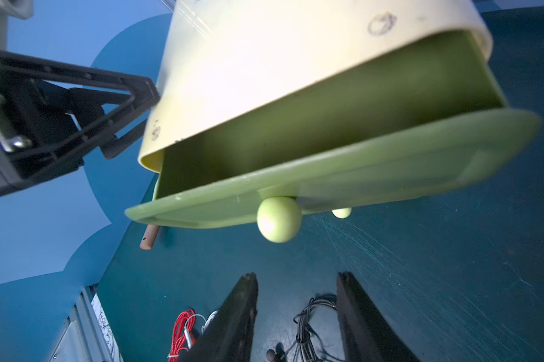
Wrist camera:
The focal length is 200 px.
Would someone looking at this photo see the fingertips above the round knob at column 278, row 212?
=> no
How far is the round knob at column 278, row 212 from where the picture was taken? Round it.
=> roughly 4 inches
